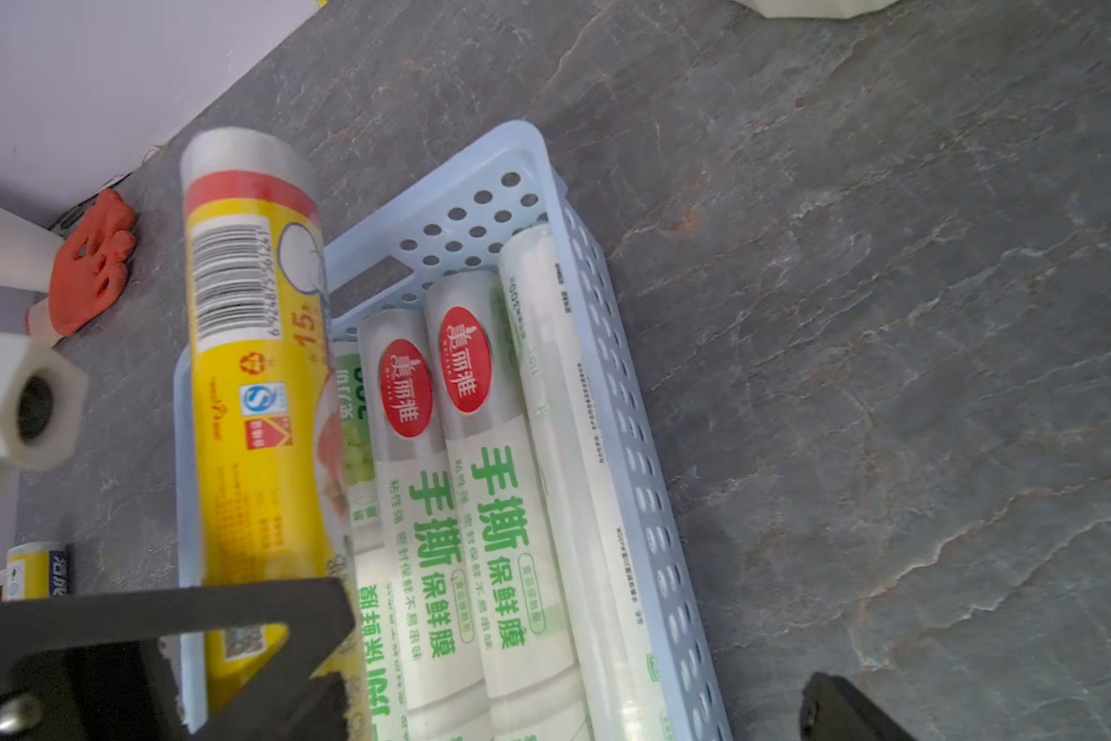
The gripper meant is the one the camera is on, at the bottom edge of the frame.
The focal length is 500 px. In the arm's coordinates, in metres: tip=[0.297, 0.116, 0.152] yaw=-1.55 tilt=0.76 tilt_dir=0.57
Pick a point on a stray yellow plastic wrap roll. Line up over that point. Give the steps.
Stray yellow plastic wrap roll: pixel (265, 381)
Spot straight below the gripper: (657, 645)
Gap right in the image ≈ -0.090 m
Gap up in the image ≈ 0.069 m
Image right, in the arm's axes = (cos(yaw), sin(yaw)) = (cos(-1.55), sin(-1.55)) = (0.021, -1.000)
Image up, in the arm's axes = (-sin(yaw), cos(yaw)) = (1.000, 0.021)
Move = gap right × image right + gap up × image up = -0.090 × (0.021, -1.000) + 0.069 × (1.000, 0.021) = (0.067, 0.091) m
Goal = tip + move = (0.297, 0.116) + (0.067, 0.091) = (0.364, 0.207) m
Length of the move = √(0.067² + 0.091²) = 0.113 m
Lined up already (within 0.02 m)? 0.113 ≥ 0.02, so no
